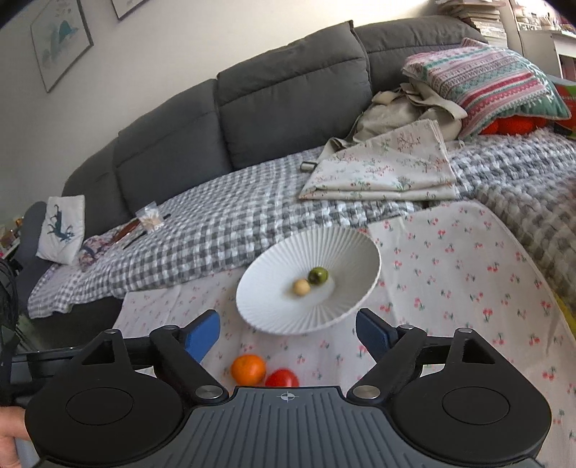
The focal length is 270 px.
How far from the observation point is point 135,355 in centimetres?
7.8

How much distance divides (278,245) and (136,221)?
849mm

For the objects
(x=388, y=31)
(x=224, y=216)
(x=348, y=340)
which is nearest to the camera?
(x=348, y=340)

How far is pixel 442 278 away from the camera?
12.38 inches

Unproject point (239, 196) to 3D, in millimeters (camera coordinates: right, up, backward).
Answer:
(-131, 138, -693)

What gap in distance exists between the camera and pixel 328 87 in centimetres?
78.5

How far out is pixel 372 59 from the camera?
74.9 cm

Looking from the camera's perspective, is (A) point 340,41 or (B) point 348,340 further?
(A) point 340,41

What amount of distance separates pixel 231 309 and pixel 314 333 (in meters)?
0.16

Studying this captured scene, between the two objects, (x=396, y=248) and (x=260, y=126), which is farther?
(x=260, y=126)

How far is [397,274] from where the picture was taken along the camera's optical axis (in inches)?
14.16

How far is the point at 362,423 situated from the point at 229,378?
1.050 ft

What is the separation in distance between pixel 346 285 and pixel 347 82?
0.74m

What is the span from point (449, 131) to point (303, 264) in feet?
1.44

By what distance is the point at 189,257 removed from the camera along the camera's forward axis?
0.56 meters

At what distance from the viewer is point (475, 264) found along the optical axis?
0.29 m

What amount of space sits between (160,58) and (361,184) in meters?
1.25

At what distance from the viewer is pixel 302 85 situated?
0.81m

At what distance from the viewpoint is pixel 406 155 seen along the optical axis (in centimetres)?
51.6

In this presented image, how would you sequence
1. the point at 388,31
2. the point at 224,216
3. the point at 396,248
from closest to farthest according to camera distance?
1. the point at 396,248
2. the point at 224,216
3. the point at 388,31

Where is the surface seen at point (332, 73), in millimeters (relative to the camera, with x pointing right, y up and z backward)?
(149, 600, -771)

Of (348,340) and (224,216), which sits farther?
(224,216)

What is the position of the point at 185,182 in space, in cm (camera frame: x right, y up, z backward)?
(-41.6, 26.9, -100.9)
